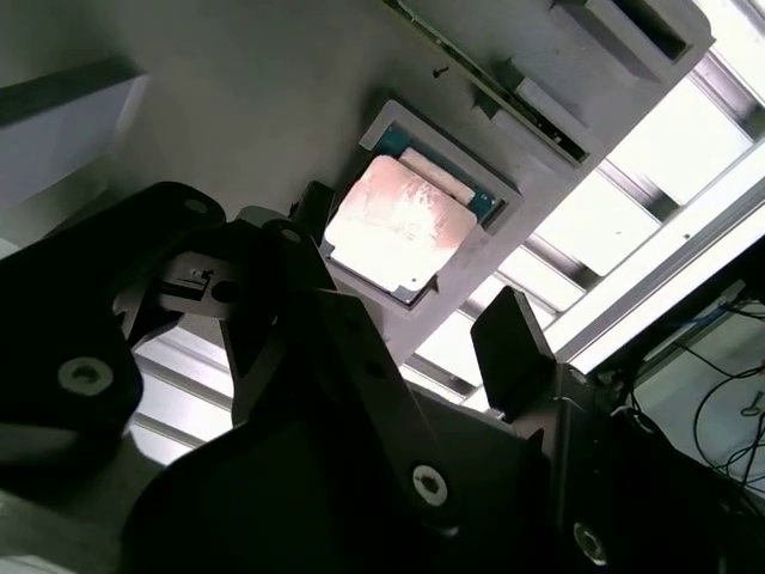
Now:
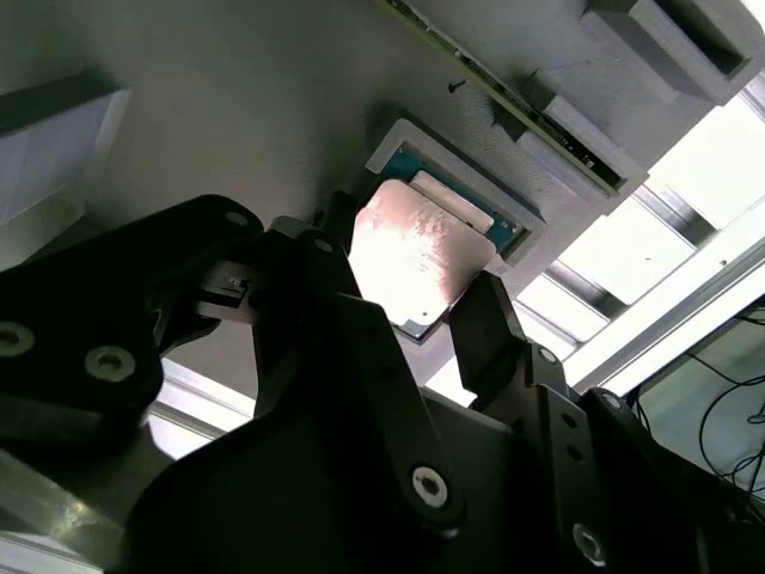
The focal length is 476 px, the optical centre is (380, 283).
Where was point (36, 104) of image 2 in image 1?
[70, 85]
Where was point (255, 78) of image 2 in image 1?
[260, 64]
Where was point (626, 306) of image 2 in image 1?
[601, 278]
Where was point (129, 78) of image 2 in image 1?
[149, 64]
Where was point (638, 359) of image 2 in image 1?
[613, 328]
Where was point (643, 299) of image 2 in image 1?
[616, 271]
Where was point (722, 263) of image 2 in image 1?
[685, 237]
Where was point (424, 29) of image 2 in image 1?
[410, 19]
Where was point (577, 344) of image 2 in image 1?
[557, 314]
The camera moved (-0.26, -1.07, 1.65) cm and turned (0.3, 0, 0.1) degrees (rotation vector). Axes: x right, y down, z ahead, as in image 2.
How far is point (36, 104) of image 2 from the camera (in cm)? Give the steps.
Same point in image 1: (70, 85)
Lens distortion: small
Corrected for the turn = (70, 85) rotated by (-0.3, 0, -0.1) degrees = (70, 88)
Parallax in x = 70 - 36 = 34 px
Pixels from centre = 70 - 380 = -310 px
Depth = (focal length · move right - pixels from centre · move ahead) / parallax = (476 · (-0.26) - (-310) · 1.65) / 34 = (-123.76 - (-511.5)) / 34 = 387.74 / 34 = 11.4 cm
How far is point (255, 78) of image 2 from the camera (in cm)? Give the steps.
Same point in image 1: (260, 64)
Lens distortion: small
Corrected for the turn = (260, 64) rotated by (-0.3, 0, -0.1) degrees = (260, 67)
Parallax in y = 67 - 78 = -11 px
Pixels from centre = 67 - 283 = -216 px
Depth = (focal length · move down - pixels from centre · move ahead) / parallax = (476 · (-1.07) - (-216) · 1.65) / (-11) = (-509.32 - (-356.4)) / (-11) = -152.92 / (-11) = 13.9 cm
